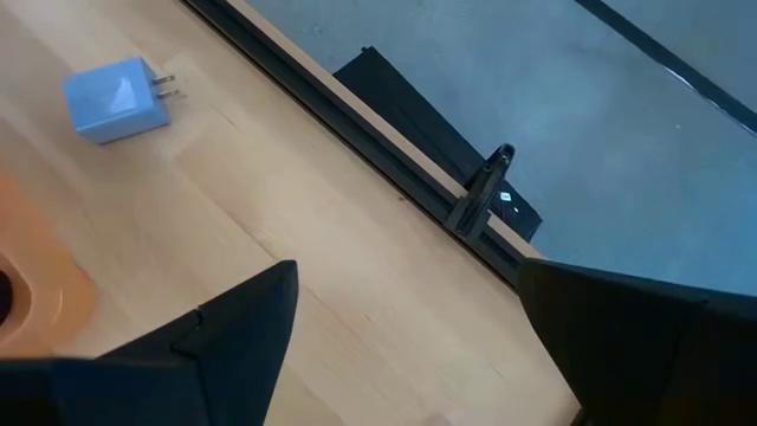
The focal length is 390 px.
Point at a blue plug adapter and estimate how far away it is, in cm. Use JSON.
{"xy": [114, 95], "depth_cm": 27.0}
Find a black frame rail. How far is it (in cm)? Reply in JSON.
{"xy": [438, 201], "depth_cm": 28.1}
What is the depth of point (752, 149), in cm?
129.4
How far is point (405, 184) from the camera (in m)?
0.285
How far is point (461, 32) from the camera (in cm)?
131.7
